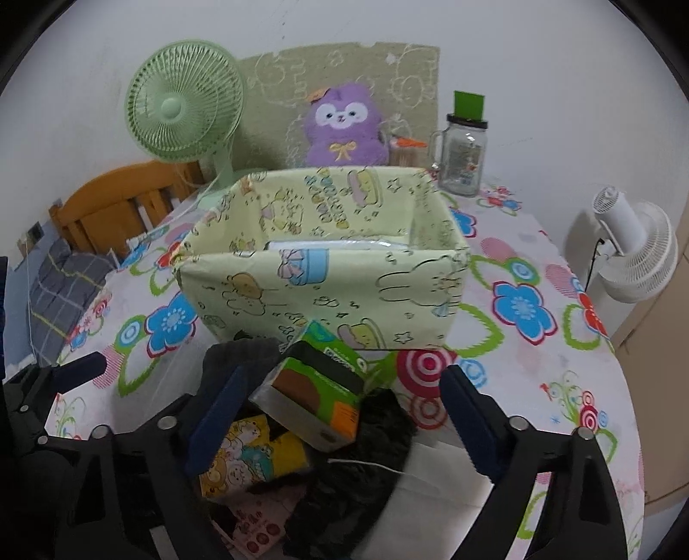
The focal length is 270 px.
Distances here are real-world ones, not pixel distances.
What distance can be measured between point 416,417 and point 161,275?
35.7 cm

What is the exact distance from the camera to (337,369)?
154mm

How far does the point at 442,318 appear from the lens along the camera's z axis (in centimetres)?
17.3

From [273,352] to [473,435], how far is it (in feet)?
0.46

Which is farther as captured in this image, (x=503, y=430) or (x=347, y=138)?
(x=347, y=138)

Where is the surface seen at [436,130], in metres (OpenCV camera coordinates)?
(0.194, -0.341, 0.450)

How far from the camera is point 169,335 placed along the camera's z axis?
0.23 metres

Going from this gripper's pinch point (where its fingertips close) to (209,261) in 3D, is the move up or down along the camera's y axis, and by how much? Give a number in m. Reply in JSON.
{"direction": "up", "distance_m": 0.057}

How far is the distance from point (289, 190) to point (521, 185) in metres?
0.56

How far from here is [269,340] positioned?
18.5cm

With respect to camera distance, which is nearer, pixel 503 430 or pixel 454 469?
pixel 503 430

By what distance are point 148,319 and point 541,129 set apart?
2.609ft

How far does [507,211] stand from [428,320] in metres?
0.34

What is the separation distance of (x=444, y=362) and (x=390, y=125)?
1.579 feet

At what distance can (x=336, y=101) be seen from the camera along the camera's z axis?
0.39 metres

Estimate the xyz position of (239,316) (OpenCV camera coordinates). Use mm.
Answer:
(-76, 16, 185)

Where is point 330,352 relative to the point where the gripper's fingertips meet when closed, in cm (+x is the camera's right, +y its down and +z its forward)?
(-0.9, -0.1, 3.3)

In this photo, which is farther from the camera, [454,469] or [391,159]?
[391,159]

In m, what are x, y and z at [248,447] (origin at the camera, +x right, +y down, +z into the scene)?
(-0.056, 0.090, 0.131)

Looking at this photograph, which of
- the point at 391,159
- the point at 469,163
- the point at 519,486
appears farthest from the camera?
the point at 391,159

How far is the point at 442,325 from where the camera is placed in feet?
0.58

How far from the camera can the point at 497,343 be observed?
0.670ft

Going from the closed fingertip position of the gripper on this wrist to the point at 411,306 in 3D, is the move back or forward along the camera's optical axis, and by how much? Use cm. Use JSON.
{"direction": "forward", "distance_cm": 3.6}

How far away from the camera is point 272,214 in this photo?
0.937 feet

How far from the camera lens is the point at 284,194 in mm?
268

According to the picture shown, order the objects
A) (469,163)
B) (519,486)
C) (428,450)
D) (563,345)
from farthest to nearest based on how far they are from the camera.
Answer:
(469,163) > (563,345) > (428,450) > (519,486)

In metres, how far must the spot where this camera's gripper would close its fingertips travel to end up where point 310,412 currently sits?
0.03
